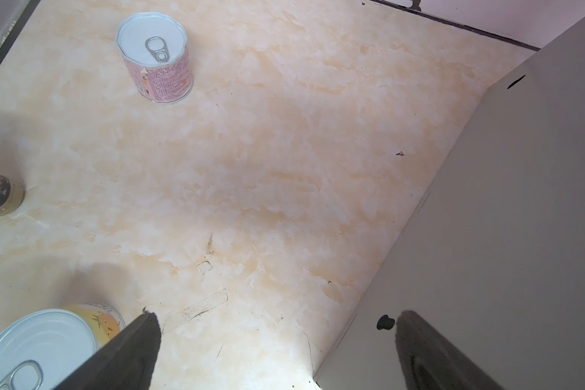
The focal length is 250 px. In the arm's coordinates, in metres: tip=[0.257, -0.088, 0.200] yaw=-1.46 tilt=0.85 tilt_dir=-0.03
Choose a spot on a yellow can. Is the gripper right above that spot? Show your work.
Yellow can: pixel (39, 360)
Going straight down, the gripper lands at: (244, 305)
Gap right in the picture ≈ -0.149 m
Gap up in the picture ≈ -0.030 m
Picture right, in the arm's axes = (cos(yaw), sin(yaw)) = (cos(-1.46), sin(-1.46)) = (0.111, -0.994)
Picture up, in the arm's axes = (-sin(yaw), cos(yaw)) = (0.994, 0.111)
Move = gap right × picture right + gap up × picture up = -0.149 × (0.111, -0.994) + (-0.030) × (0.994, 0.111) = (-0.046, 0.145) m
Goal = tip + move = (0.257, -0.088) + (-0.046, 0.145) = (0.211, 0.057) m
Length of the move = √((-0.046)² + 0.145²) = 0.152 m
Lined up (within 0.02 m)? 0.152 ≥ 0.02, so no
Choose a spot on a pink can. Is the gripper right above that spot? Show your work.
Pink can: pixel (154, 57)
Going straight down, the gripper lands at: (244, 305)
Gap right in the picture ≈ -0.112 m
Gap up in the picture ≈ 0.237 m
Picture right, in the arm's axes = (cos(yaw), sin(yaw)) = (cos(-1.46), sin(-1.46)) = (0.111, -0.994)
Picture up, in the arm's axes = (-sin(yaw), cos(yaw)) = (0.994, 0.111)
Move = gap right × picture right + gap up × picture up = -0.112 × (0.111, -0.994) + 0.237 × (0.994, 0.111) = (0.223, 0.138) m
Goal = tip + move = (0.257, -0.088) + (0.223, 0.138) = (0.480, 0.050) m
Length of the move = √(0.223² + 0.138²) = 0.262 m
Lined up (within 0.02 m)? 0.262 ≥ 0.02, so no
